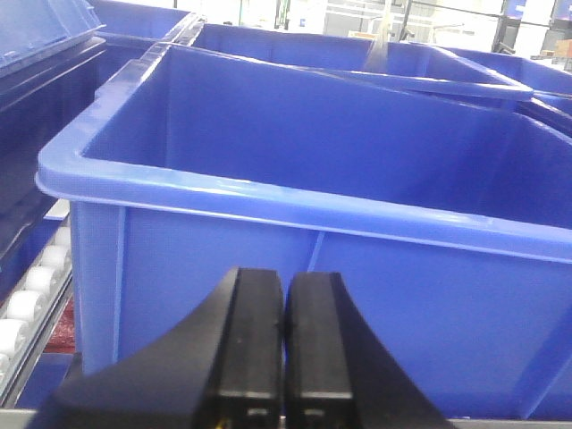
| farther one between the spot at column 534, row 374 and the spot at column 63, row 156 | spot at column 534, row 374 |
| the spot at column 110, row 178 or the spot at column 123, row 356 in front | spot at column 110, row 178 |
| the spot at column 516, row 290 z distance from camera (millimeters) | 267 |
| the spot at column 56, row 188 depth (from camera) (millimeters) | 204 |
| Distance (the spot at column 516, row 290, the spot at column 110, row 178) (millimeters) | 238 |
